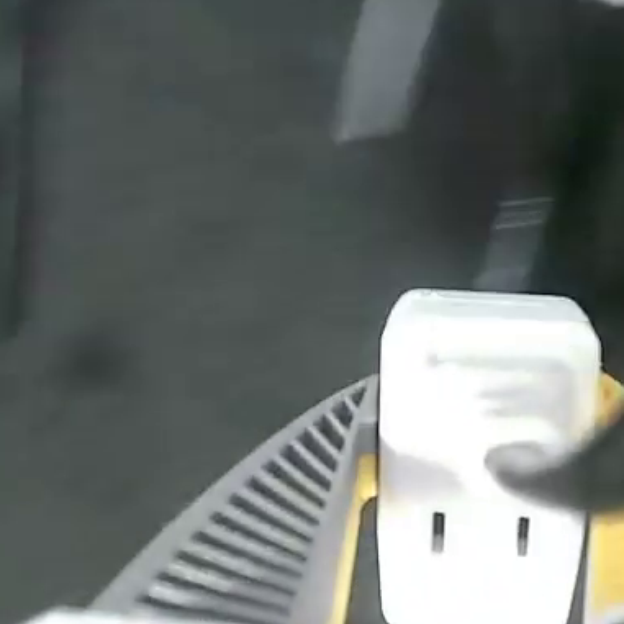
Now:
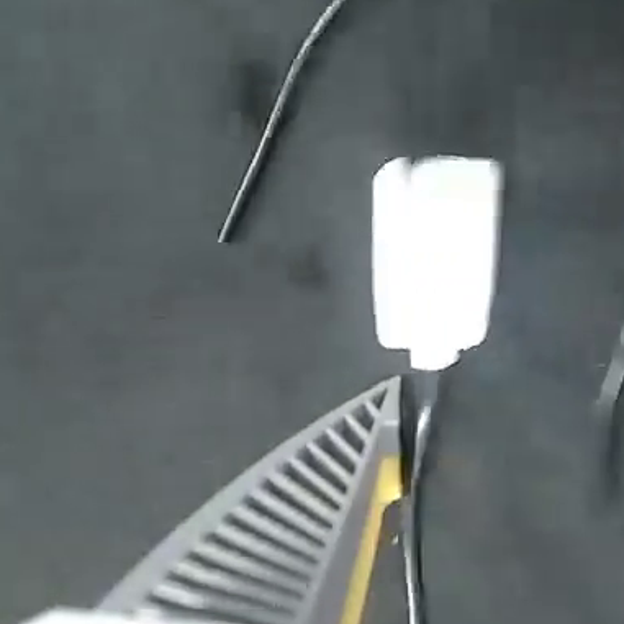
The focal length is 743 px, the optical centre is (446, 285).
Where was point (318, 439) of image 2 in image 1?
on the gripper
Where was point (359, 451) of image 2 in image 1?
on the gripper
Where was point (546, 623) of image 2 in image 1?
out of view
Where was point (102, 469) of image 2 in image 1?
out of view
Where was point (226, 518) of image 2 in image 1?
on the gripper
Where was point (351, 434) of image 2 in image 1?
on the gripper
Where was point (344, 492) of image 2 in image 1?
on the gripper
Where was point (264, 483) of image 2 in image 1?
on the gripper
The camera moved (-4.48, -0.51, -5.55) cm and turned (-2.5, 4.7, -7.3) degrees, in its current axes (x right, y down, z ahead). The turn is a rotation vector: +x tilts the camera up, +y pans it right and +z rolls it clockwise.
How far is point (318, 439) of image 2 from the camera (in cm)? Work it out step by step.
Same point in image 1: it moves with the camera, so can't triangulate
Depth ≈ 11.1 cm
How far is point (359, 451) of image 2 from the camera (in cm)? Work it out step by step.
Same point in image 1: it moves with the camera, so can't triangulate
Depth ≈ 11.1 cm
